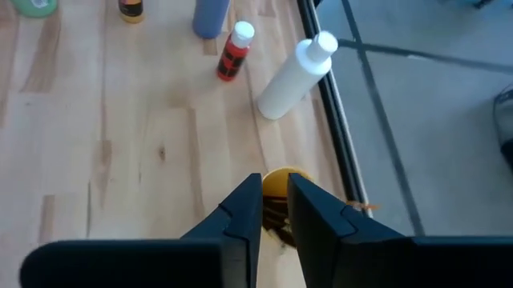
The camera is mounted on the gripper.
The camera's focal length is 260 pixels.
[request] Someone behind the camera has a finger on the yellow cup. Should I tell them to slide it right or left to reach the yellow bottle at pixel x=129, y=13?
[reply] Left
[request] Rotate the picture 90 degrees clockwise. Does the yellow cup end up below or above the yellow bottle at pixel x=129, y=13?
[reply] Below
